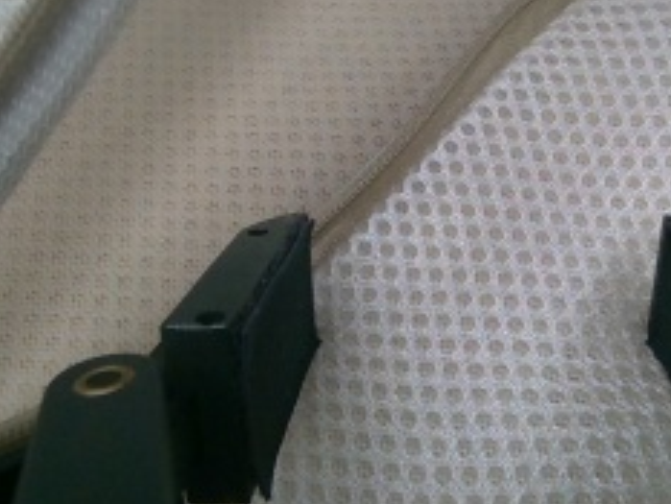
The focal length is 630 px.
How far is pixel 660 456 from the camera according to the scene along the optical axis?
0.263ft

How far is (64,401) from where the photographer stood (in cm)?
6.7

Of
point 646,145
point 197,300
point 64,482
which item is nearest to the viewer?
point 64,482

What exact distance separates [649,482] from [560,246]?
0.120 ft

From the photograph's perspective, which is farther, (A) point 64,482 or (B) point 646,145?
(B) point 646,145

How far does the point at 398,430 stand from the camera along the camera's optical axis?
0.289ft

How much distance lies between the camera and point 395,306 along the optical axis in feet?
0.329

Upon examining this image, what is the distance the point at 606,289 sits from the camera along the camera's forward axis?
0.299ft

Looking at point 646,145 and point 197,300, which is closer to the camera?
point 197,300

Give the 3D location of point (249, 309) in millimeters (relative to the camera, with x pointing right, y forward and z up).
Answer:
(-10, 74, -7)

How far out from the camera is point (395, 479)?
0.085 metres

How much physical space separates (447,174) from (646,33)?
0.054m

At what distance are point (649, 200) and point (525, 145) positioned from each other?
2.9 cm

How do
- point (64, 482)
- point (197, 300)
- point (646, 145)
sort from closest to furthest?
point (64, 482) < point (197, 300) < point (646, 145)

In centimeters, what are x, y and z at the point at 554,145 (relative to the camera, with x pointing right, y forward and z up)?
(4.3, 11.7, 2.1)

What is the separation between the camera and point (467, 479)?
8.4 centimetres

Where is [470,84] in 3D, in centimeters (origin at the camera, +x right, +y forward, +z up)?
(2.9, 12.8, 3.5)

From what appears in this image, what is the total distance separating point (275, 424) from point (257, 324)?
0.047 feet

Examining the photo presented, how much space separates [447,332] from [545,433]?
20 mm

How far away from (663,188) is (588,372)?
3.5 centimetres

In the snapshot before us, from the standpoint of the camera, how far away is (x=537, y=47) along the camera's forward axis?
12.6cm

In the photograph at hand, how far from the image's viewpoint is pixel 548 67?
123mm

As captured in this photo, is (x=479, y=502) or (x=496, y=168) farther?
(x=496, y=168)
